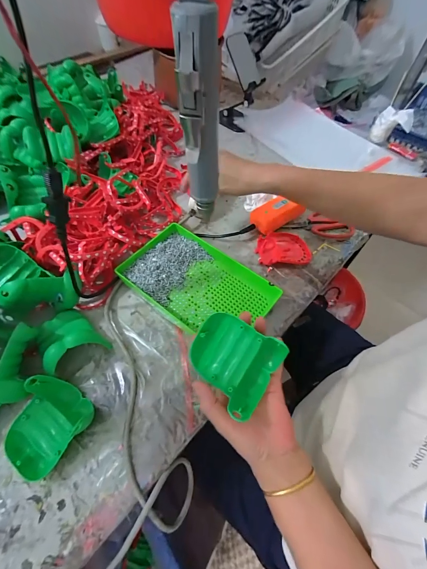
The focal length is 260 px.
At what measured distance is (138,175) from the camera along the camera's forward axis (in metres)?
0.588

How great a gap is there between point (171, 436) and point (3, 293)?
0.951 ft

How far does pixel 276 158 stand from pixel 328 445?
0.653 meters

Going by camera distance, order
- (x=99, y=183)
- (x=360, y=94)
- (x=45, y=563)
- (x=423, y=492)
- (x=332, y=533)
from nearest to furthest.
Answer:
(x=423, y=492)
(x=332, y=533)
(x=45, y=563)
(x=99, y=183)
(x=360, y=94)

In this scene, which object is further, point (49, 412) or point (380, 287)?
point (380, 287)

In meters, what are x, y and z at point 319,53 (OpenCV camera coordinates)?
(0.557, -1.216, 1.380)

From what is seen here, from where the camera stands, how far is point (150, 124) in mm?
659

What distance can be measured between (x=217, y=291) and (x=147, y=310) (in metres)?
0.123

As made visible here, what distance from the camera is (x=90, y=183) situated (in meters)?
0.487

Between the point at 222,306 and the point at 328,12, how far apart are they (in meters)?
1.756

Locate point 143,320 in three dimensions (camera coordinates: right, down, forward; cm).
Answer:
(-11.5, 5.9, 43.2)

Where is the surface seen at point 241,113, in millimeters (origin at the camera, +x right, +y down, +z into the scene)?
(85, -517, 796)

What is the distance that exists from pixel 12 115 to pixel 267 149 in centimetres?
59.1

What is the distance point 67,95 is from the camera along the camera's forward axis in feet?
1.947

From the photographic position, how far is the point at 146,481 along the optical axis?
32.2 centimetres

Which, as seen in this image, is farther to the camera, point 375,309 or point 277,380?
point 375,309

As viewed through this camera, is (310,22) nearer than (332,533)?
No

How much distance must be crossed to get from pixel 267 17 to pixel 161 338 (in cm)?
147.9

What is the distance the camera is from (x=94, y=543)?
28.8 centimetres

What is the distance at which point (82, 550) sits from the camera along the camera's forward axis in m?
0.284

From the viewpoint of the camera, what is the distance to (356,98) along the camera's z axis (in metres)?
1.552

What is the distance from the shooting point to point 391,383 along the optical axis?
0.813 feet

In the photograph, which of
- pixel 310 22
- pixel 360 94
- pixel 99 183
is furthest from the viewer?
pixel 360 94
